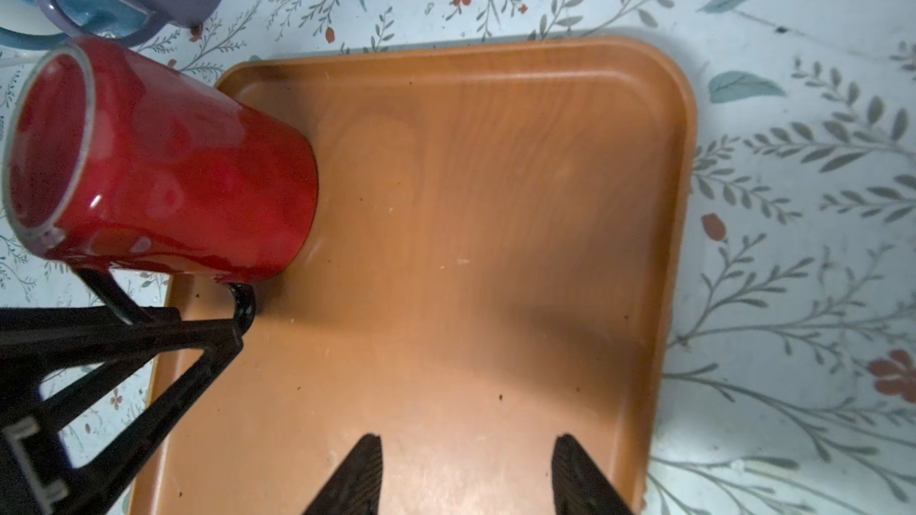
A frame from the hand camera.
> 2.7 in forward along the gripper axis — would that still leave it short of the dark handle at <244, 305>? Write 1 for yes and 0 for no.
1
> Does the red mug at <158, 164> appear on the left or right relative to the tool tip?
Should be left.
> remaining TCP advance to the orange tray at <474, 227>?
3.2 in along the approach axis.
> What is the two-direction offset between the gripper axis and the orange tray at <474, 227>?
It's 0.2 in right and 1.2 in up.
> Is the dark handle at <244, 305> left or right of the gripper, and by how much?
That's 4.8 in left.
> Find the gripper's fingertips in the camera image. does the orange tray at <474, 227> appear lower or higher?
The orange tray at <474, 227> is higher in the camera image.
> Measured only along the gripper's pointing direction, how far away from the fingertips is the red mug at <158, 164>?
Looks like 2.5 in.
